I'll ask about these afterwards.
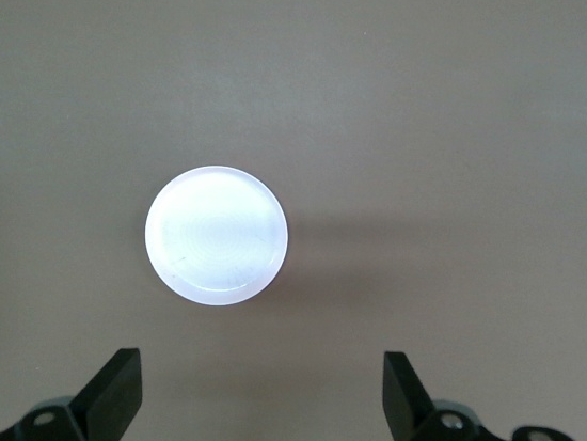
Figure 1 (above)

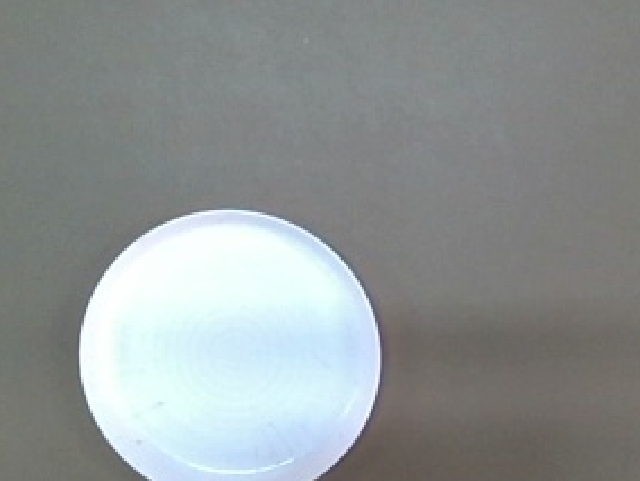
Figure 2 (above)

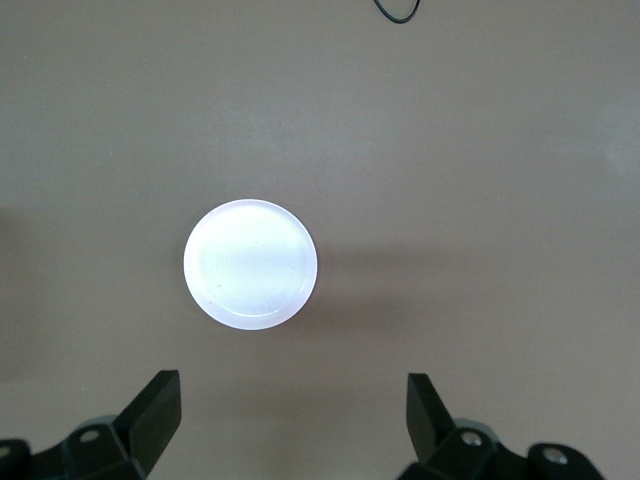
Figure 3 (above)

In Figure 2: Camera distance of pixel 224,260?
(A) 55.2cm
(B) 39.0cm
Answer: (A) 55.2cm
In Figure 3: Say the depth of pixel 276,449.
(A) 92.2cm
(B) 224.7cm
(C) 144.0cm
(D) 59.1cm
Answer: (D) 59.1cm
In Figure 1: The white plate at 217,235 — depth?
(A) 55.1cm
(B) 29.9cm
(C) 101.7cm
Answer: (A) 55.1cm
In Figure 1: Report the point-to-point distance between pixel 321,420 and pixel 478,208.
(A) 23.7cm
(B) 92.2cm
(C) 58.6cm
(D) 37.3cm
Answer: (D) 37.3cm
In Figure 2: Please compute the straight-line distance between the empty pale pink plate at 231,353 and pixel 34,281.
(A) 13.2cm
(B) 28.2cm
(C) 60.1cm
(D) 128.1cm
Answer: (A) 13.2cm
